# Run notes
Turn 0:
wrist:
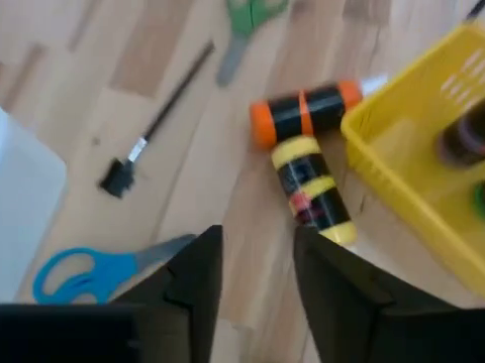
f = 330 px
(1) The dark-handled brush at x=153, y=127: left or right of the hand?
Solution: left
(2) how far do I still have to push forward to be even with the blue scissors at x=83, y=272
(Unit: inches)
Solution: 4 in
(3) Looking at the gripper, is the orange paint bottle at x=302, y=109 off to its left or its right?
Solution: right
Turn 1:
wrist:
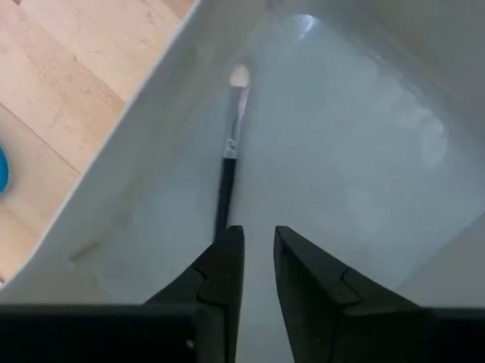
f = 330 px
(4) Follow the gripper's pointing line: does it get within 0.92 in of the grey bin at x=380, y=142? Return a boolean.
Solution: false
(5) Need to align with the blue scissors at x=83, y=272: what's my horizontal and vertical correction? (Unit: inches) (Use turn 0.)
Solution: 5 in left; 4 in down
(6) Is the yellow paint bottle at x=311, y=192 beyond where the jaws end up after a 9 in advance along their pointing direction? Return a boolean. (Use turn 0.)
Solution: false
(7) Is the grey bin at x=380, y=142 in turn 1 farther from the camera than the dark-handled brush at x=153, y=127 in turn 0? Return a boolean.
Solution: false
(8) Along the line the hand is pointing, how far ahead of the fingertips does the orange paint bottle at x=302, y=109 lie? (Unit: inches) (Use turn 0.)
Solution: 5 in
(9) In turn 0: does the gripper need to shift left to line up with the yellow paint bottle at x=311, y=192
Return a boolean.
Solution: false
